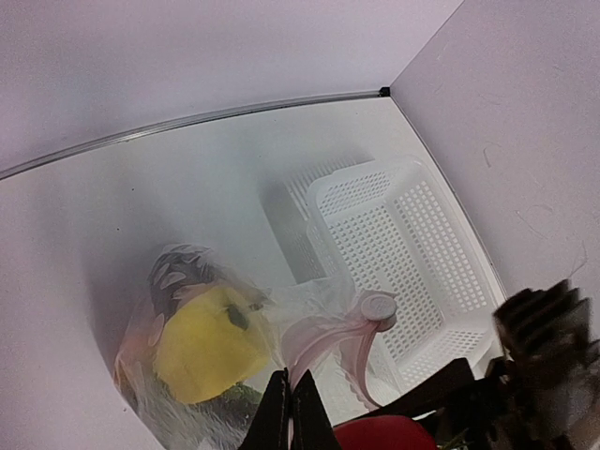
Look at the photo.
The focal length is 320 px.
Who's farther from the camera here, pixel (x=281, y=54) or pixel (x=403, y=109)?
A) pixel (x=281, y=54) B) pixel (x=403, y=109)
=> B
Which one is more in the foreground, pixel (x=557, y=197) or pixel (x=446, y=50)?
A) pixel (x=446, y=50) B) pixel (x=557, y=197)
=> B
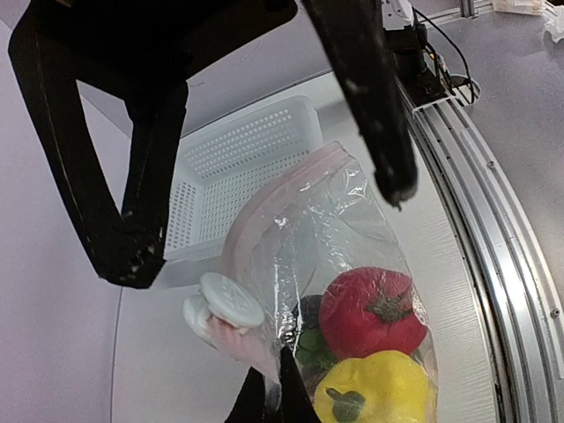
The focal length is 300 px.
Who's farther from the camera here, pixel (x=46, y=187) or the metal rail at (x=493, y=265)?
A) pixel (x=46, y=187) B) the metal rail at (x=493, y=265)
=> A
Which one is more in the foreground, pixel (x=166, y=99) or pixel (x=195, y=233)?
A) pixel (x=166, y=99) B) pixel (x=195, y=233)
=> A
